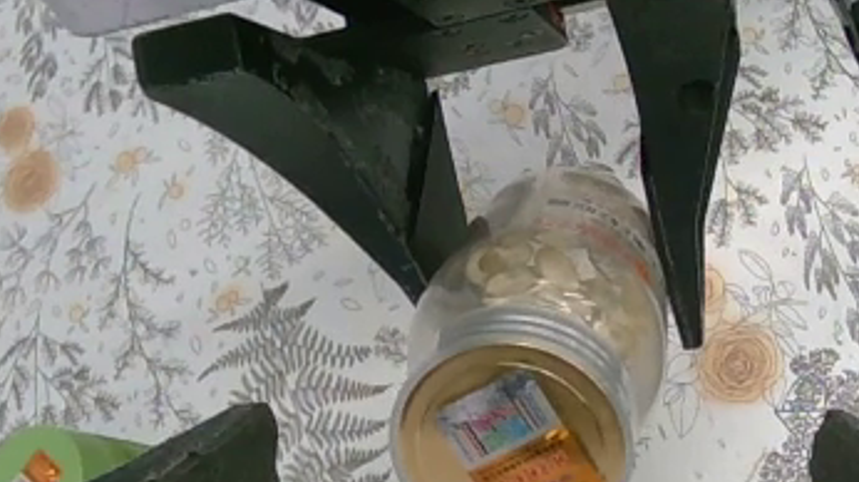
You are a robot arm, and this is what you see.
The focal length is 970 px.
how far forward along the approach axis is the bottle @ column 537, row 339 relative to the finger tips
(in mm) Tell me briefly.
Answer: 13 millimetres in the pointing direction.
